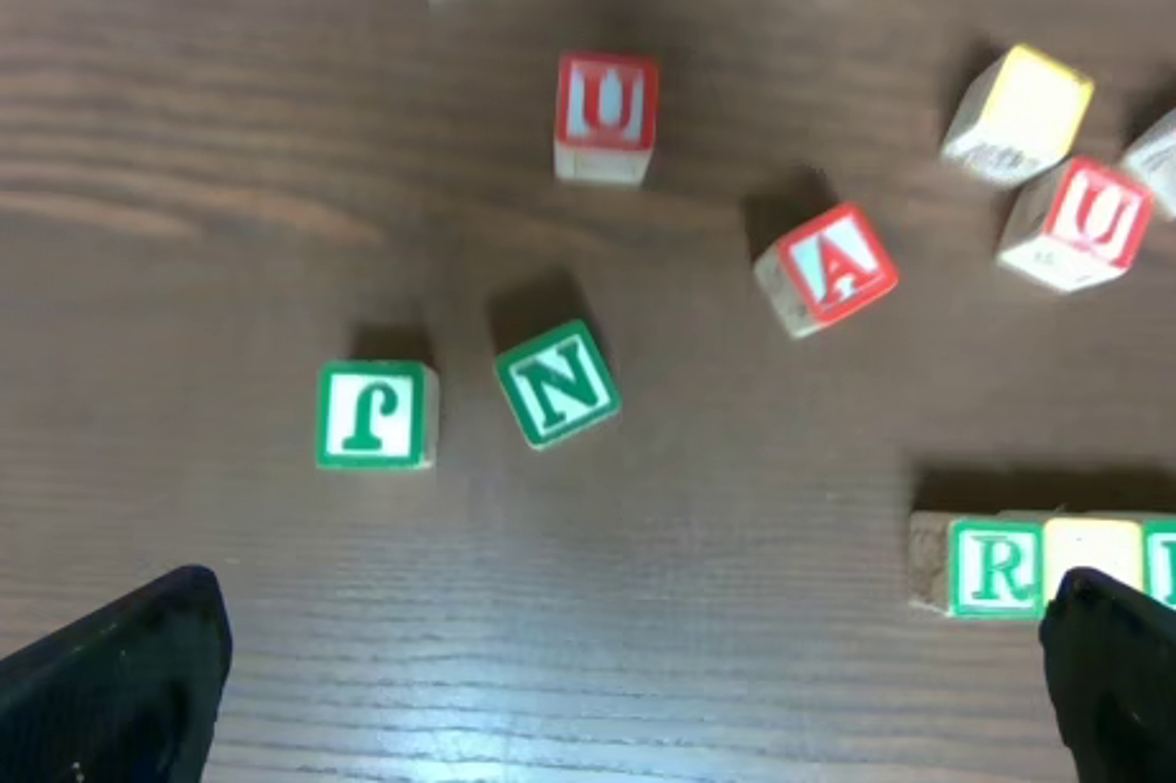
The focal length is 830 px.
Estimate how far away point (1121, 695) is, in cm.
7.7
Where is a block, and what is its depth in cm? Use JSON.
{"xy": [830, 269], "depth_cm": 25.3}
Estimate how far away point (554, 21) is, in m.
0.289
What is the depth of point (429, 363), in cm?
26.8
